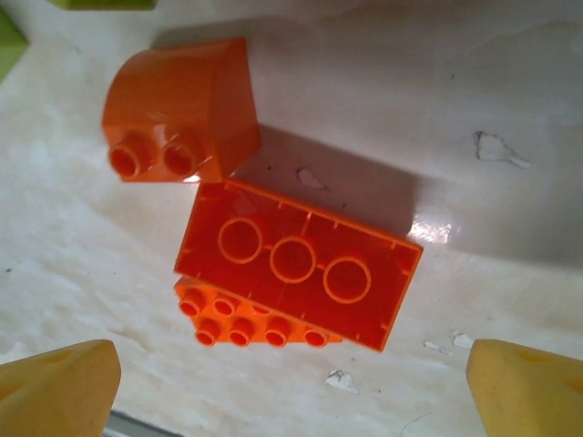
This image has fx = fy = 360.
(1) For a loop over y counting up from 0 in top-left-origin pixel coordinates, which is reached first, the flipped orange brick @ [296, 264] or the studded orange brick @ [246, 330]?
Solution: the flipped orange brick
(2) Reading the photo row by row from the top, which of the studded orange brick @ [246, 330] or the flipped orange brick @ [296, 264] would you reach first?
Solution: the flipped orange brick
